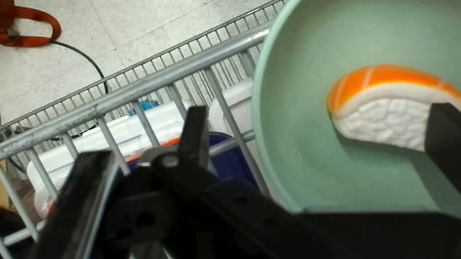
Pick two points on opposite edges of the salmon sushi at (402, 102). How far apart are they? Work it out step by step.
Physical size ≈ 3.3 cm
Opposite edges: (395, 145), (408, 68)
Size in pixels = √((408 - 395)² + (145 - 68)²) = 78 px
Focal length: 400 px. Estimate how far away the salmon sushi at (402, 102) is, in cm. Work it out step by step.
Depth = focal length · physical size / size in pixels = 400 · 3.3 / 78 = 16.9 cm
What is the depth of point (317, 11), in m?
0.154
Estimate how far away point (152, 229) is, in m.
0.115
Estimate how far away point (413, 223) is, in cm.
9.3
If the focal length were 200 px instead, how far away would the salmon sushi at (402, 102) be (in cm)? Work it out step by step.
Depth = focal length · physical size / size in pixels = 200 · 3.3 / 78 = 8.5 cm
